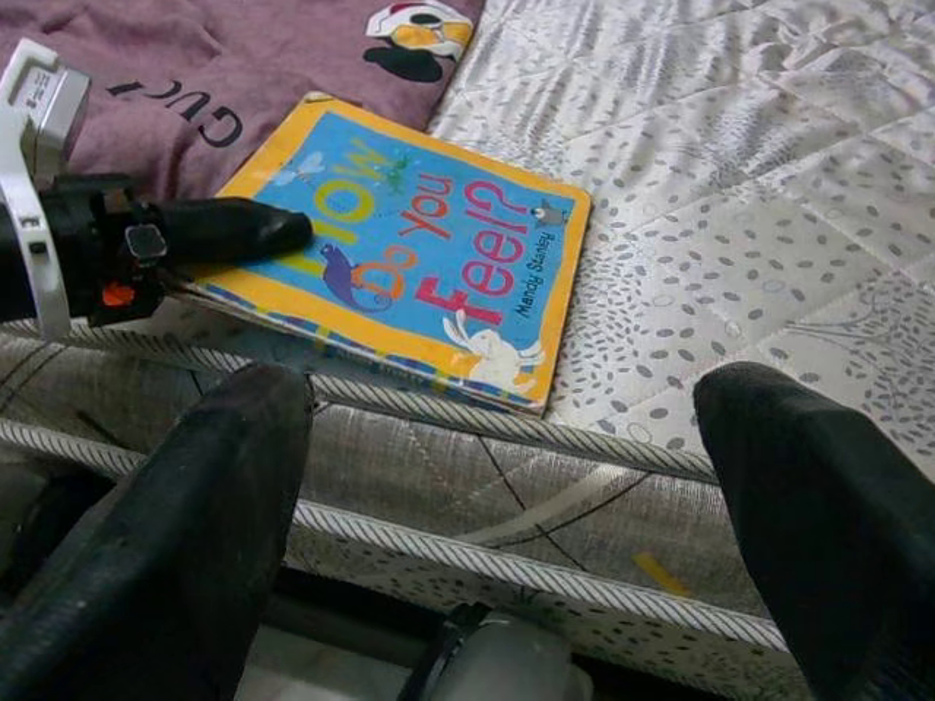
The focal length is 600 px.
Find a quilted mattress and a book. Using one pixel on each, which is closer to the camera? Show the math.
Quilted mattress: pixel (748, 142), depth ≈ 39.7 cm
Book: pixel (433, 276), depth ≈ 31.1 cm
Compare the depths: 31.1 < 39.7
Closer to the camera: book
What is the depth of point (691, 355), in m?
0.288
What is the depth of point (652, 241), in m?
0.342
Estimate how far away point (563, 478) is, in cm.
25.8
